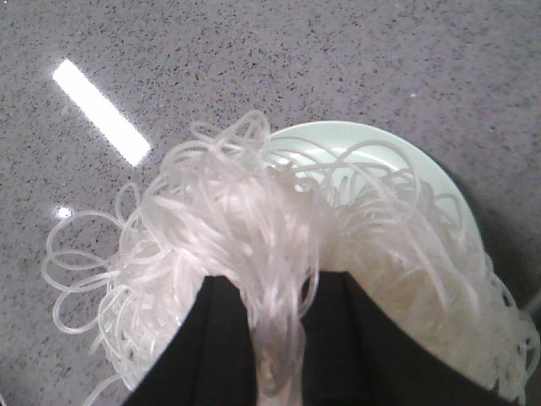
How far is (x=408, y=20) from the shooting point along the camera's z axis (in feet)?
0.948

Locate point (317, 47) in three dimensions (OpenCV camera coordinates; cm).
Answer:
(3.6, -10.7, 30.6)

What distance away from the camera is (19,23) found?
1.391ft

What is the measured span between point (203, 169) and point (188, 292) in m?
0.042

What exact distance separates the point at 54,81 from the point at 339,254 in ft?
1.147

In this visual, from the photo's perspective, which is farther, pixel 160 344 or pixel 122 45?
pixel 122 45

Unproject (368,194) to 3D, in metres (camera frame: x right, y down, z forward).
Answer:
(0.061, 0.001, 0.252)

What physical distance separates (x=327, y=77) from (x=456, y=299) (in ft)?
0.572

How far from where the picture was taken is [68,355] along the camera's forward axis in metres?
0.302

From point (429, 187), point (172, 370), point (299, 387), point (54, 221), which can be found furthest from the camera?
point (54, 221)

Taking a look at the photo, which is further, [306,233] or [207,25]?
[207,25]

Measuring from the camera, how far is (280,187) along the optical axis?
12.9 cm

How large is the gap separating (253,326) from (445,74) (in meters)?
0.234

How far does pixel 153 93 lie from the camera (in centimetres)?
34.6

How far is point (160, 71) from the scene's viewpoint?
1.146ft

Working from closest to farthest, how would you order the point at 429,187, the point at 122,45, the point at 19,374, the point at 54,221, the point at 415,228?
the point at 415,228 < the point at 429,187 < the point at 19,374 < the point at 54,221 < the point at 122,45

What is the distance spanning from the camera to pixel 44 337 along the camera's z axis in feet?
1.021

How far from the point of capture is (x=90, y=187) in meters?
0.342

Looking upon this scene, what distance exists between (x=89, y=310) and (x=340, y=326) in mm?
271

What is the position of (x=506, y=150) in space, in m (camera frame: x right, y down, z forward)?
(0.140, -0.025, 0.247)

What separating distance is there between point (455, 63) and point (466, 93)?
0.90 inches

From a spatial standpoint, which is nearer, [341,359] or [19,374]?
[341,359]

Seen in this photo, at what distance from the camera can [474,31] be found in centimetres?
27.3
